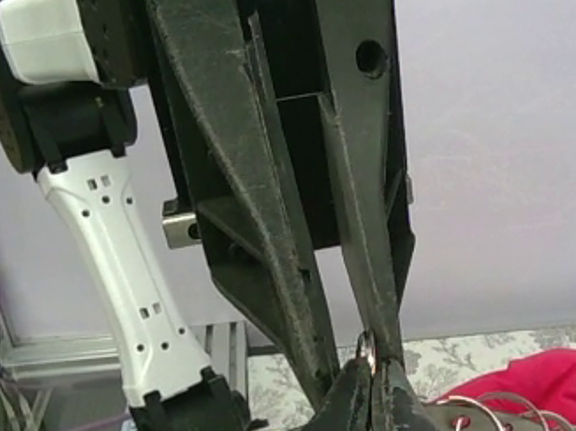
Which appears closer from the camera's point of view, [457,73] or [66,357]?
[457,73]

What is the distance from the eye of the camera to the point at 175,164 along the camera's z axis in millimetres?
217

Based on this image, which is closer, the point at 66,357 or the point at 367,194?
the point at 367,194

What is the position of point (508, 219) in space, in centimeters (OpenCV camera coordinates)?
(27.9, 0.4, 85.4)

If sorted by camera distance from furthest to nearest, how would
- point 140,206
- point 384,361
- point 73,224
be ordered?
point 140,206, point 73,224, point 384,361

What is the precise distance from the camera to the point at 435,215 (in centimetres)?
84.9

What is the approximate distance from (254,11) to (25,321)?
2.596 ft

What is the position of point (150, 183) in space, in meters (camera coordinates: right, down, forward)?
(-0.153, -0.034, 0.816)

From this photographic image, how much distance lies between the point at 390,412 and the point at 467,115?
2.402 feet

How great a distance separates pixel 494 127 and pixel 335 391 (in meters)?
0.737

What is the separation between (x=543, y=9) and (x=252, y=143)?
683mm

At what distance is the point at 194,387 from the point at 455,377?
0.350 metres

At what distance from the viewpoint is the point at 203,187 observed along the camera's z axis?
0.202 meters

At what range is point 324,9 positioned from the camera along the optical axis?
6.63 inches

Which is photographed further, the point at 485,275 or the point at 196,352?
the point at 485,275

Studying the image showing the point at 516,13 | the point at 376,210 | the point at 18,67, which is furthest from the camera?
the point at 516,13

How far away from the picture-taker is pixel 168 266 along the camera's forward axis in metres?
0.866

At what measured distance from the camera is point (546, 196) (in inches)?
33.21

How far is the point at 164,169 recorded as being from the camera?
2.657ft

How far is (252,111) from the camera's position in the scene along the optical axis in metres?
0.168

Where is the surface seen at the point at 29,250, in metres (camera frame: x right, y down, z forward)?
(-0.297, 0.043, 0.840)

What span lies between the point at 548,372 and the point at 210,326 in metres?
0.434

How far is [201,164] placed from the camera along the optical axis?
198 mm
